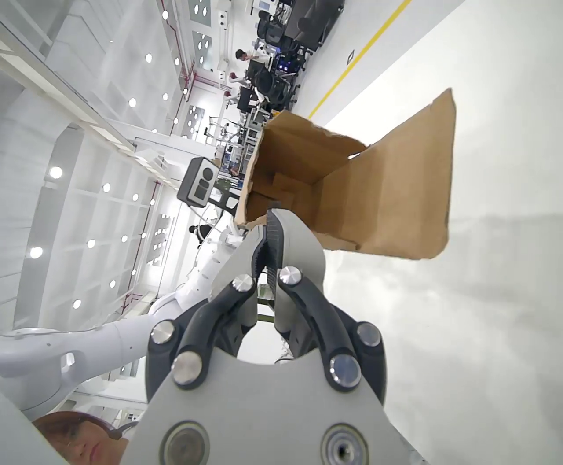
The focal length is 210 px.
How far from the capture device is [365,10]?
1.74 m

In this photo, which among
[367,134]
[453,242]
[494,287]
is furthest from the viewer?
[367,134]

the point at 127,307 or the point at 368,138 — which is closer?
the point at 368,138

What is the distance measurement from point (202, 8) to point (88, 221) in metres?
5.96

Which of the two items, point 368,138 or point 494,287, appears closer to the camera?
point 494,287

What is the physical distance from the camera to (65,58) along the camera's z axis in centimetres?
282.4

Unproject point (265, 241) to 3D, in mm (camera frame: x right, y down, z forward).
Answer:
(-7, 8, 119)

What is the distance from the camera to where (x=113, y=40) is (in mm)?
3504

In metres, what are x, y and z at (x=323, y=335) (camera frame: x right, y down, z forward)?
(0.014, 0.035, 0.066)

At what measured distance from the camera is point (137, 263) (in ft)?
20.17

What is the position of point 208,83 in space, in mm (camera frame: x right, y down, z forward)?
(-2065, -4255, 6010)

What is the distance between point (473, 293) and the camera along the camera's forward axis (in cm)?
20.3

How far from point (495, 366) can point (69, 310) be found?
6373mm

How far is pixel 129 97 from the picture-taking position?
4355mm

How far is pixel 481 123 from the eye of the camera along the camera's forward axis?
222 mm

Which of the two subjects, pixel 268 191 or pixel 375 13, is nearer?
pixel 268 191

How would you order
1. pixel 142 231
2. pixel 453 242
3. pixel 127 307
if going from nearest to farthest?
pixel 453 242 → pixel 127 307 → pixel 142 231

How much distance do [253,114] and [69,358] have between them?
166.89 inches

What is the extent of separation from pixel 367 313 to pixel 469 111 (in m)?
0.32

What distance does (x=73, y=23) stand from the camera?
8.931 ft

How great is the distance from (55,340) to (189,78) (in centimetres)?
760.5

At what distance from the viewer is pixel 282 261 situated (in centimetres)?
10.0

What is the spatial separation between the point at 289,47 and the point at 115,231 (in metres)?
5.63
